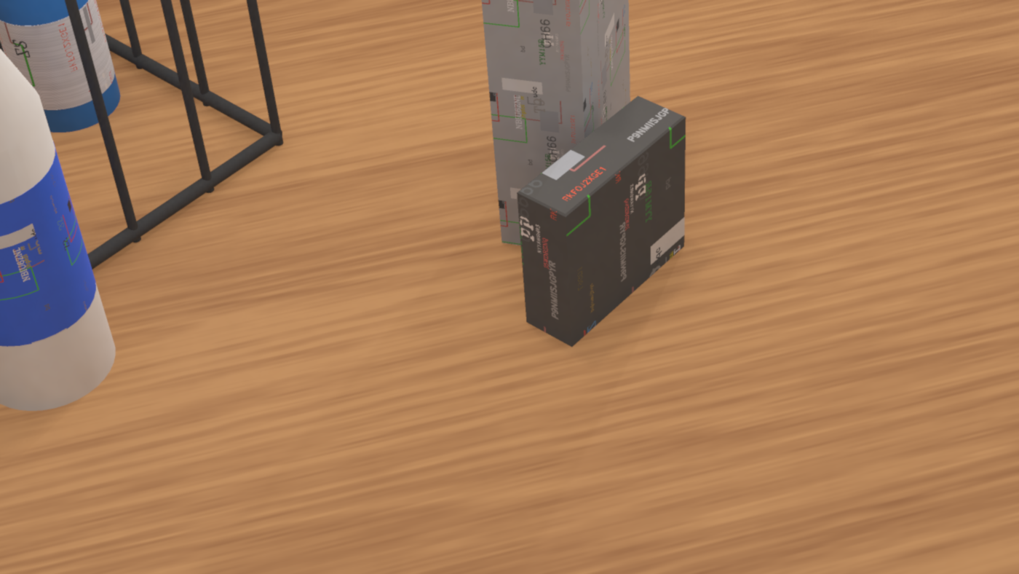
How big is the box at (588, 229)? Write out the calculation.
True span ≈ 9.6 cm
Endpoints: (524, 288), (685, 143)
Span in the image = √((685 − 524)² + (288 − 143)²) = 217 px
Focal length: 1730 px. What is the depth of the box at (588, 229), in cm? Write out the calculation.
Distance from the camera = focal length × true span ÷ span in the image = 1730 × 9.6 ÷ 217 = 76.5 cm
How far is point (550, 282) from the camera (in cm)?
75.0
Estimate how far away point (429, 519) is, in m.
0.701
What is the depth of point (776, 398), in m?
0.739
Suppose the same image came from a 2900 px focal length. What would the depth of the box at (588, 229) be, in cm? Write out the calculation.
Distance from the camera = focal length × true span ÷ span in the image = 2900 × 9.6 ÷ 217 = 128.3 cm
